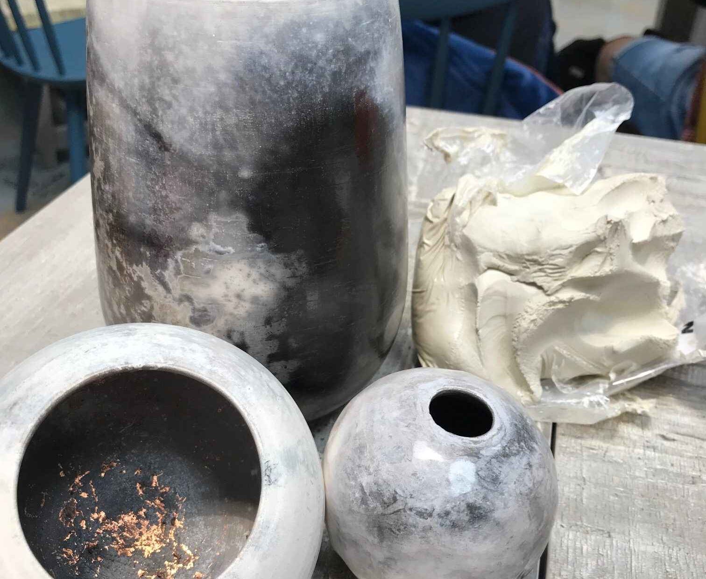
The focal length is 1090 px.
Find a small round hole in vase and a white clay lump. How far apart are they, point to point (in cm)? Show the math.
Small round hole in vase: at (461, 413), depth ≈ 51.4 cm
White clay lump: at (546, 282), depth ≈ 58.5 cm
Offset across the image ≈ 8.2 cm
Depth offset = 58.5 - 51.4 = 7.1 cm
Distance = √(offset across the image² + depth offset²) = √(8.2² + 7.1²) = 10.8 cm
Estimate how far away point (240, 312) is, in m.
0.513
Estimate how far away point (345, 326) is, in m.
0.537
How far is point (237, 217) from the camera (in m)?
0.492
